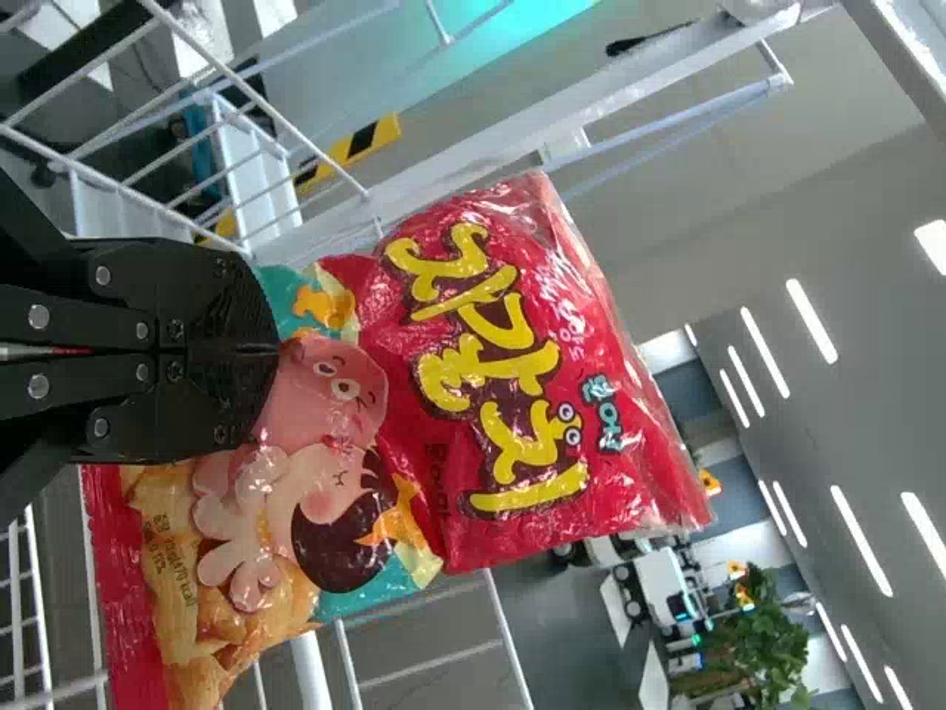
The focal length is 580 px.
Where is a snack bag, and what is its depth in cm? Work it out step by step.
Location: (464, 417)
Endpoints: (94, 540), (629, 342)
Span in pixels = sqrt((629 - 94)**2 + (540 - 342)**2) = 570 px
Actual span ~ 19.6 cm
Depth = focal length * actual span / span in pixels = 580 * 19.6 / 570 = 19.9 cm
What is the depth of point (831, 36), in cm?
124.8
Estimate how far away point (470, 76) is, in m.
1.571
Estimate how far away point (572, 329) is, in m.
0.218
